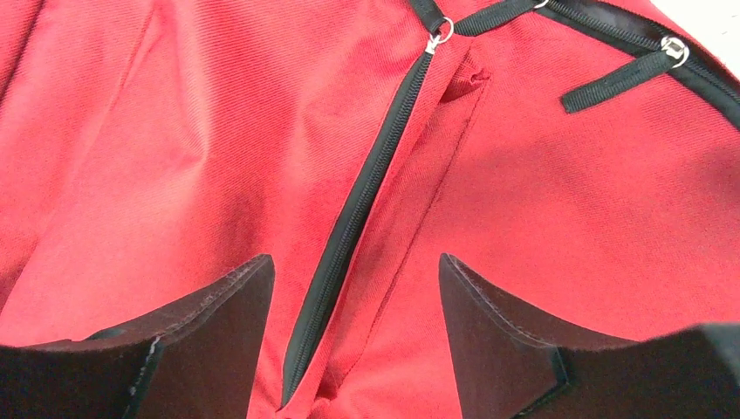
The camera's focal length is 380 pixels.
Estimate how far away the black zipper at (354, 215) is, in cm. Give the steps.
Actual size ≈ 19.4 cm
Edge pixels: (282, 395), (417, 59)
Size in pixels = sqrt((417 - 282)^2 + (395 - 59)^2) = 362 px
Distance = focal length * actual size / size in pixels = 380 * 19.4 / 362 = 20.4 cm
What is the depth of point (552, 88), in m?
0.193
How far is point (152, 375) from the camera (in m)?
0.065
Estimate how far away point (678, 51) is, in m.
0.171
